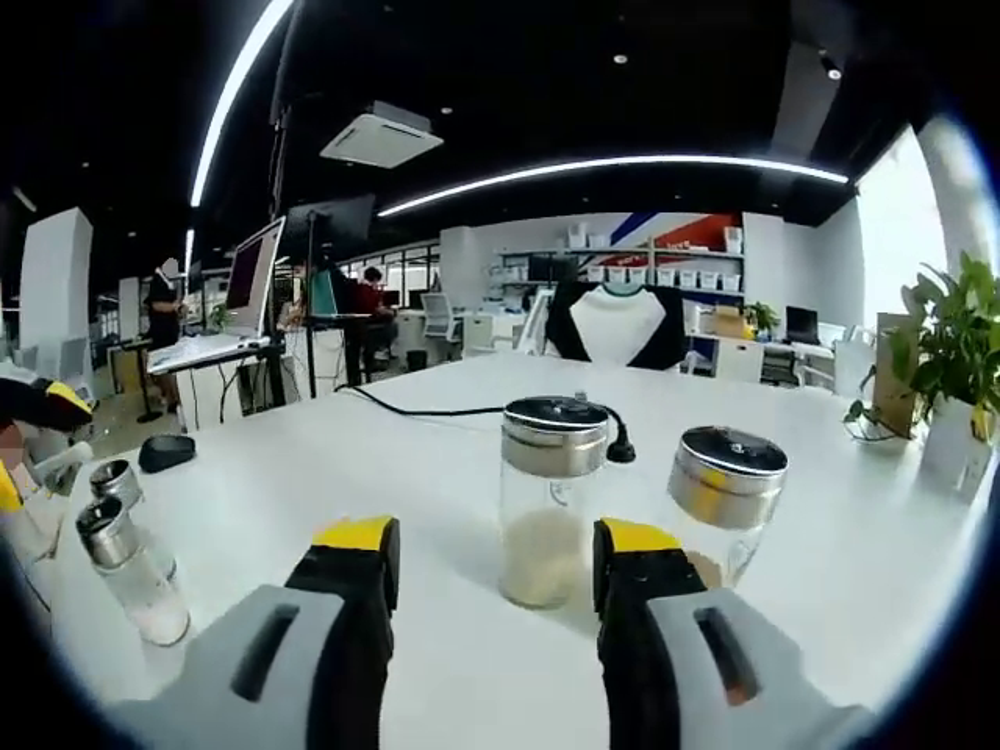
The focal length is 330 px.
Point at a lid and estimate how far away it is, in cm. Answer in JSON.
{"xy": [553, 433], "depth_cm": 14.3}
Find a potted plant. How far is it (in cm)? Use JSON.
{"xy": [758, 313], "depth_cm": 214.9}
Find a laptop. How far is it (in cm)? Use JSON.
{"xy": [252, 269], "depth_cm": 55.5}
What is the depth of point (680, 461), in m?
0.120
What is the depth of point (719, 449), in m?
0.111
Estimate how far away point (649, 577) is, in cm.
6.2
